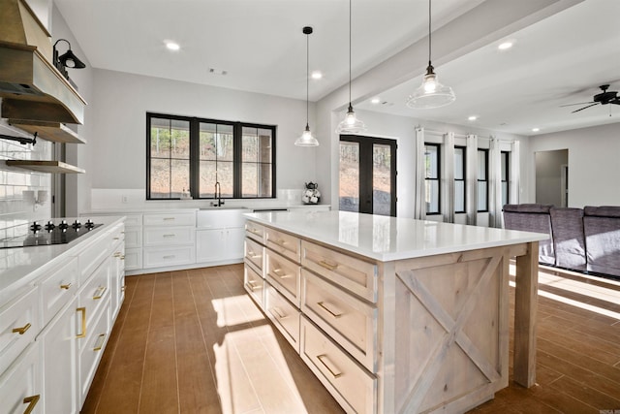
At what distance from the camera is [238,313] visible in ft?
9.18

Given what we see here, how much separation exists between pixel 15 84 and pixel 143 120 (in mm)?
3376

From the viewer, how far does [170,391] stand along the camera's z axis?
1.72 m

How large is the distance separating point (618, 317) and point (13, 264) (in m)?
4.26

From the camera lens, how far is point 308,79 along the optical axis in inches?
185

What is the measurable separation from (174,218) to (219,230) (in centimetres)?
66

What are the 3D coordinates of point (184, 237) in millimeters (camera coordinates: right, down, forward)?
(-1836, 440, 4285)

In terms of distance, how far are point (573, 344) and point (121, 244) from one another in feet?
12.8

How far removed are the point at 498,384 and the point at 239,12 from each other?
368 centimetres

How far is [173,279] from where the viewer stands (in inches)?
154

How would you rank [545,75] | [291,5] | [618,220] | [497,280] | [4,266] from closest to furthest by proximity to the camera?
1. [4,266]
2. [497,280]
3. [291,5]
4. [618,220]
5. [545,75]

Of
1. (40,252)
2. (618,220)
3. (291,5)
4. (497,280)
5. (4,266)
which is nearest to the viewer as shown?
(4,266)

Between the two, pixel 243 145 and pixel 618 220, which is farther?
pixel 243 145

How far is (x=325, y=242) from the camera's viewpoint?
1592 mm

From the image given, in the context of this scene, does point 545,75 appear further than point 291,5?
Yes

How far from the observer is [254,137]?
213 inches

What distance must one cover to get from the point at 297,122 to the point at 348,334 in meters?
4.81

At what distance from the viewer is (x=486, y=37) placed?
2.75 m

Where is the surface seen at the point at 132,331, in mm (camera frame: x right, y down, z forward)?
(-1483, 1035, 2443)

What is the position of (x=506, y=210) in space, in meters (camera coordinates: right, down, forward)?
(3.33, 0.07, 4.98)

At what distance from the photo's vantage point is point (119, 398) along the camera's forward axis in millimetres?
1654

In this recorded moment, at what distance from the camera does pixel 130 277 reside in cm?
398

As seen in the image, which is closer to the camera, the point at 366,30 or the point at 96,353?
the point at 96,353
